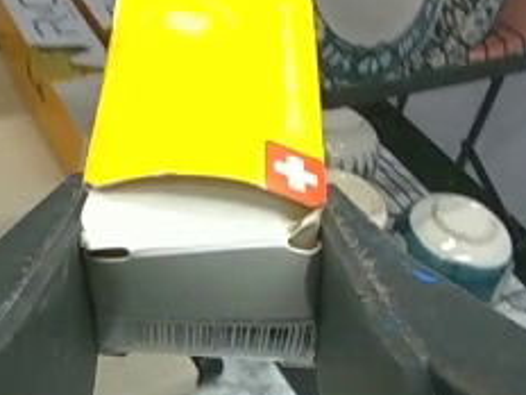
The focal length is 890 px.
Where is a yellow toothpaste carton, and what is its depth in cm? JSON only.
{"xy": [202, 164], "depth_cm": 12.8}
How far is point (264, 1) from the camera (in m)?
0.164
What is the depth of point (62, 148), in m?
0.518
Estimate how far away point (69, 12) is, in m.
0.597
